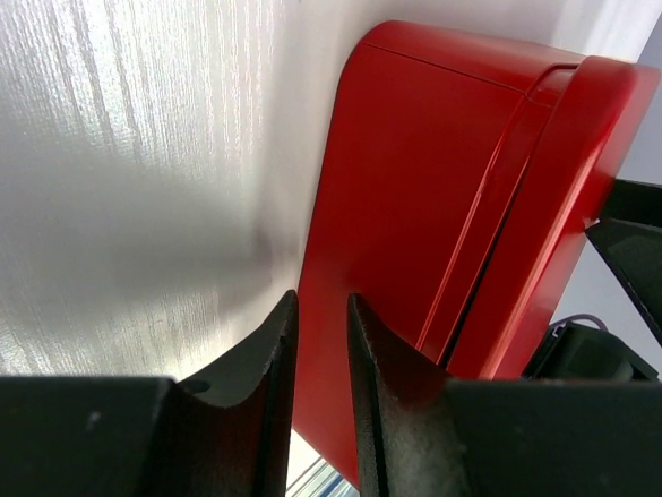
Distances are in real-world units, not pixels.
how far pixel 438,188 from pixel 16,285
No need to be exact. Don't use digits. ninety-nine millimetres
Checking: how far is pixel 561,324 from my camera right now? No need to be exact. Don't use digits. four hundred fifty millimetres
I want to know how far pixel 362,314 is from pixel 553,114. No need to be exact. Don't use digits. sixty-seven millimetres
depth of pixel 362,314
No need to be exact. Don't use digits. one hundred twenty millimetres
